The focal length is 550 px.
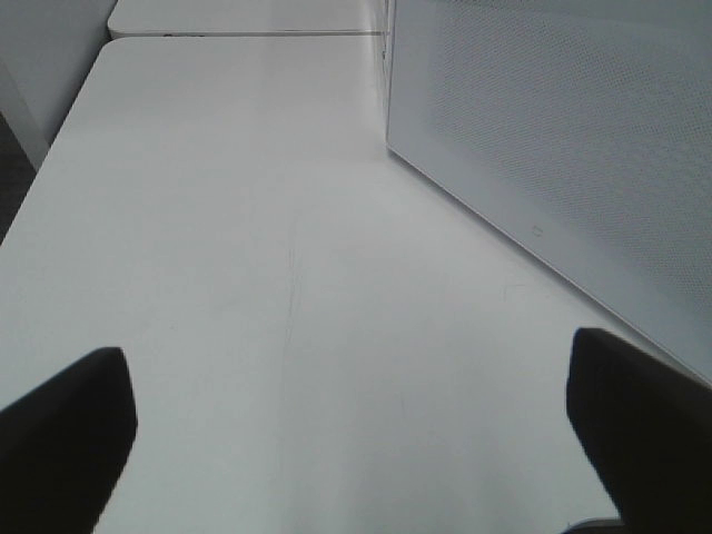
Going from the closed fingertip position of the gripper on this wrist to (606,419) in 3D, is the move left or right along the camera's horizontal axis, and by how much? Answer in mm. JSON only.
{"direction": "right", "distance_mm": 49}

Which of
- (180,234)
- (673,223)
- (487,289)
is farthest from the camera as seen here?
(180,234)

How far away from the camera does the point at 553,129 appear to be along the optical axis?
1.271 ft

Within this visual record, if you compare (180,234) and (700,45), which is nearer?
(700,45)

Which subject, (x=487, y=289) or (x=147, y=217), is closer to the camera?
(x=487, y=289)

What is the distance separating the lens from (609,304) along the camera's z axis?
0.43 m

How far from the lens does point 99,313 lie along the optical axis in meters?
0.44

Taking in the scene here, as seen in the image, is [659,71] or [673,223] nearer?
[659,71]

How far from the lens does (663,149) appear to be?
0.33 meters

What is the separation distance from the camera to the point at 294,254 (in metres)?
0.48

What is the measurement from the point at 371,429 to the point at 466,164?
240 mm

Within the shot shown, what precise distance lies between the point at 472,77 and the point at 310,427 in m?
0.29

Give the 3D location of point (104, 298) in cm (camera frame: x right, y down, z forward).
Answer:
(-20.4, 4.6, 45.2)

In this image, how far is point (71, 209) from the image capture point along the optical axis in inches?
20.62

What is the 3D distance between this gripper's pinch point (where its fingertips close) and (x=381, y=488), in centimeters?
25.8

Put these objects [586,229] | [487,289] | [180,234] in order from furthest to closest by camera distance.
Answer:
[180,234] > [487,289] > [586,229]

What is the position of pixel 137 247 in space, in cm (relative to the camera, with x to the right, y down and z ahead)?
(-19.2, 0.4, 49.0)

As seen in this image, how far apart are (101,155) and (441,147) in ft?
1.15

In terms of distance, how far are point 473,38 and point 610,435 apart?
0.36 m

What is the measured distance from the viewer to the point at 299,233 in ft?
1.63

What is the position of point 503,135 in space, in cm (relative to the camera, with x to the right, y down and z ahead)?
(11.6, -8.4, 42.9)

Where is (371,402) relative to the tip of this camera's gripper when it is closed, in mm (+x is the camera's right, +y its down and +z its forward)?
(12, 80, 266)

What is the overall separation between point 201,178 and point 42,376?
0.23m

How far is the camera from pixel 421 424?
37.5cm

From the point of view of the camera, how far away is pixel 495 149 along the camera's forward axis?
443 mm

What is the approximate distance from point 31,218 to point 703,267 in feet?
1.80

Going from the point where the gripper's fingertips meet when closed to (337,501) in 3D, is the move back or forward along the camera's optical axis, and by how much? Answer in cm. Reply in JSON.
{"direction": "forward", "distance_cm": 22.1}
